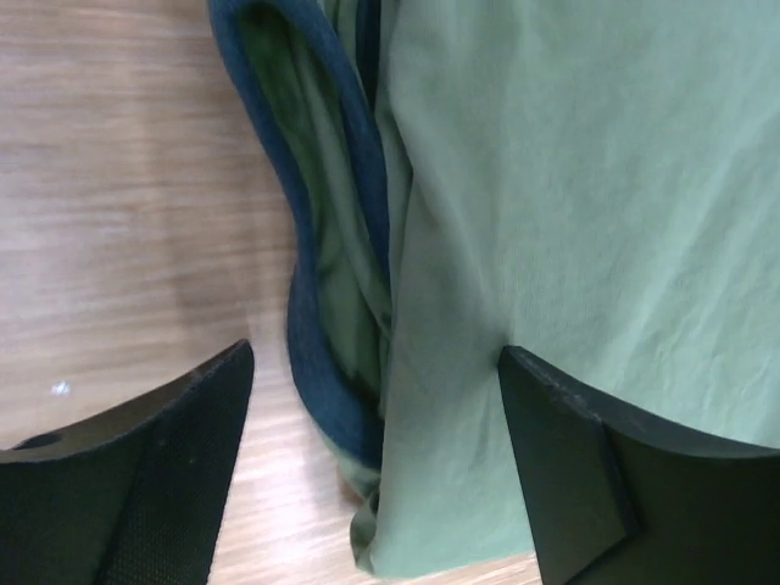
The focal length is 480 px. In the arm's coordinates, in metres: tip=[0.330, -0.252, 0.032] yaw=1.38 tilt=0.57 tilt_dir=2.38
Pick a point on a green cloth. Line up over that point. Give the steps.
Green cloth: pixel (586, 219)
Going straight down, the gripper lands at: (380, 353)
Offset right in the image ≈ 0.072 m
Offset up in the image ≈ 0.037 m
Image right, in the arm's axes = (cos(yaw), sin(yaw)) = (cos(1.38), sin(1.38)) = (0.190, 0.982)
Image up, in the arm's axes = (-sin(yaw), cos(yaw)) = (-0.982, 0.190)
Move = offset right × image right + offset up × image up = 0.072 × (0.190, 0.982) + 0.037 × (-0.982, 0.190) = (-0.023, 0.078) m
New position = tip + move = (0.330, -0.252) + (-0.023, 0.078) = (0.307, -0.174) m
Length of the move = √((-0.023)² + 0.078²) = 0.081 m
Lined up already (within 0.02 m)? 0.081 ≥ 0.02, so no
